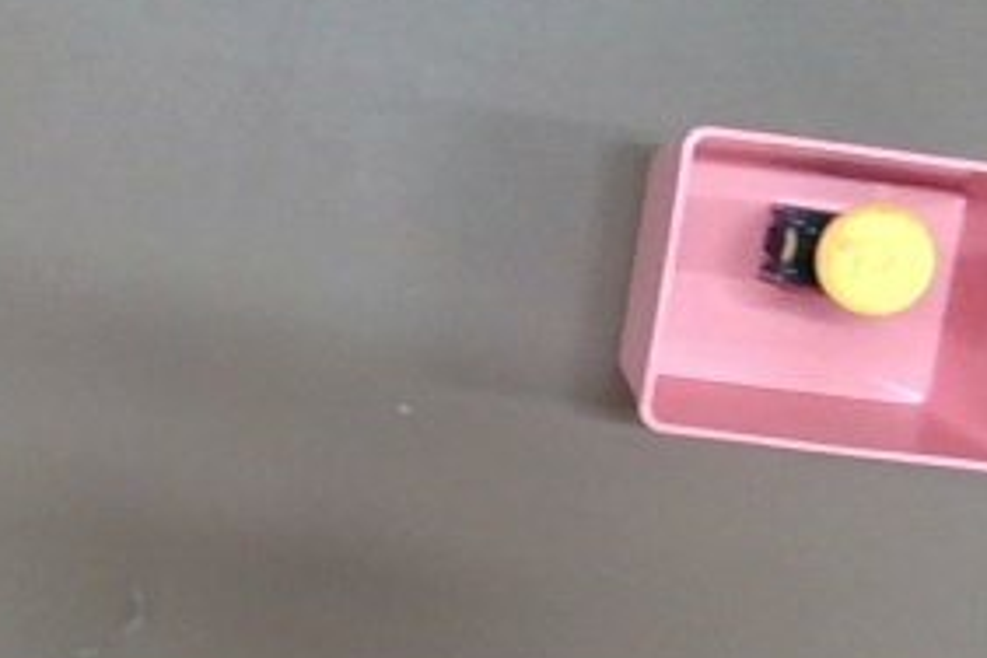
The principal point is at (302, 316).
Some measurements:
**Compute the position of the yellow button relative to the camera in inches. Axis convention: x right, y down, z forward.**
(7.7, -0.8, 18.2)

